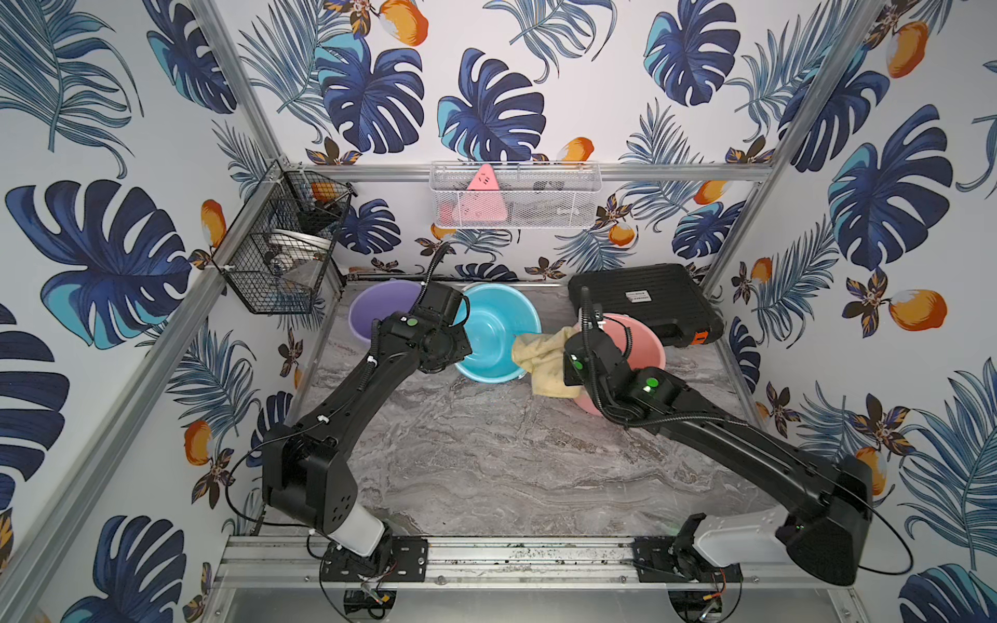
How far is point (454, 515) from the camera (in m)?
0.82
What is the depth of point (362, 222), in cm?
109.9
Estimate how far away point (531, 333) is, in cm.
86.9
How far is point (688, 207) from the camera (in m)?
1.05
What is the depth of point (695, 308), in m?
1.09
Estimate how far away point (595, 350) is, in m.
0.54
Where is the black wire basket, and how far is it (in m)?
(272, 258), 0.850 m
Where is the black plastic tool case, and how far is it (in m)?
(668, 295), 1.119 m
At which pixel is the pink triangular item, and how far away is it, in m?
(484, 205), 0.890 m
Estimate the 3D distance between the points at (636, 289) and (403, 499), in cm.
83.6
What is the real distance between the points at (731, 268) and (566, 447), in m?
0.74
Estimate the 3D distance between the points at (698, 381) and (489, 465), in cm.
59.0
